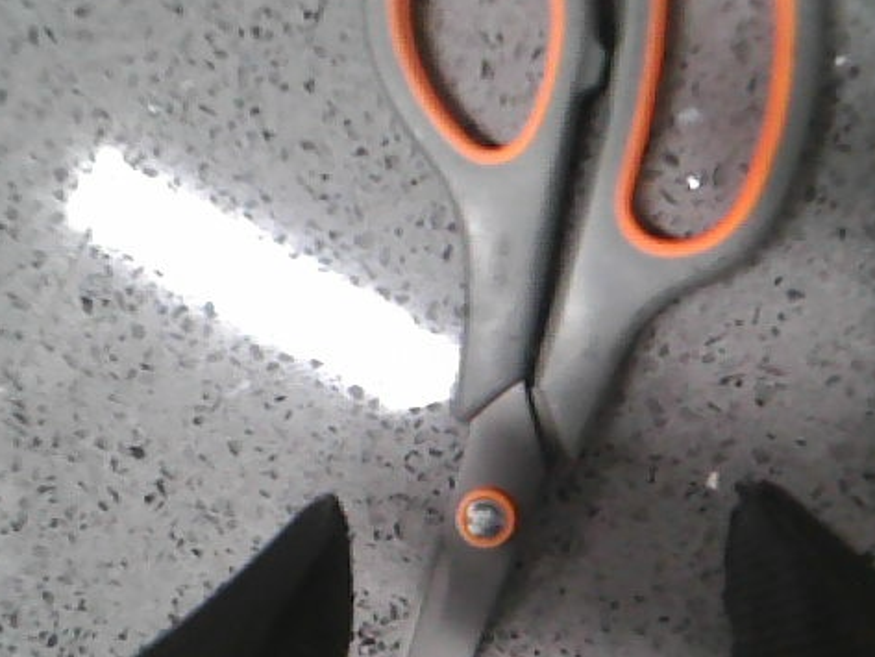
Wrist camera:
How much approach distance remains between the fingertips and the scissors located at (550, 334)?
1.9 inches

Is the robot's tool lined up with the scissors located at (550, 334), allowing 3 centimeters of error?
yes

